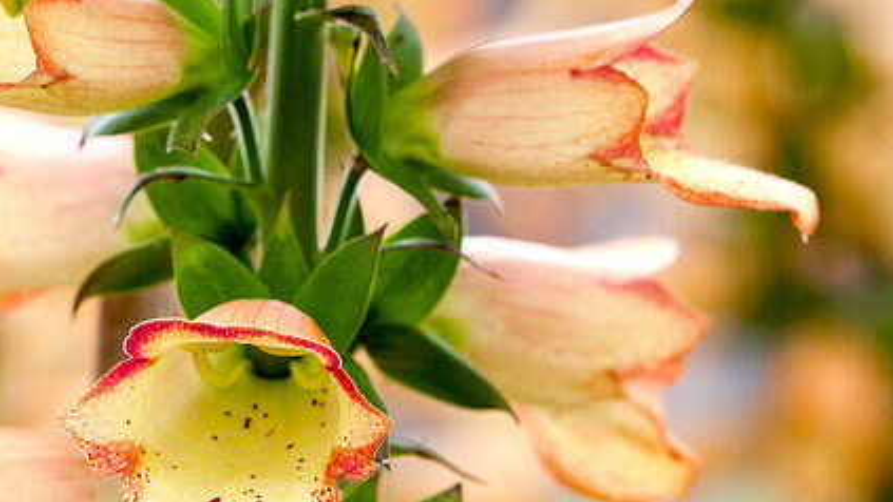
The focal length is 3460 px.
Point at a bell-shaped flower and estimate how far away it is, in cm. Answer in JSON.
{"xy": [581, 117], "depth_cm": 36.9}
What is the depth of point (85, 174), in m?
0.395
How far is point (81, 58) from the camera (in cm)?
35.9
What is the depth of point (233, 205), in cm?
37.2
